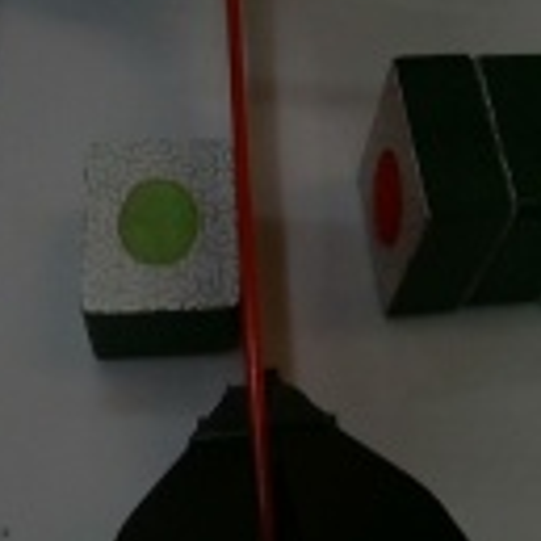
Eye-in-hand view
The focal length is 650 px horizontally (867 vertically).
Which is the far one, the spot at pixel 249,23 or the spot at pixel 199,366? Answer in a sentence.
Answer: The spot at pixel 249,23 is deeper.
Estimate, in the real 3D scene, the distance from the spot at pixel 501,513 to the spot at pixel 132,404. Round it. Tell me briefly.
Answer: Best guess: 9 cm.
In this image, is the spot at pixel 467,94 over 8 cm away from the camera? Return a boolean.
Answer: True
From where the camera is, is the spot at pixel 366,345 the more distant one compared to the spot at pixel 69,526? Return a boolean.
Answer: True
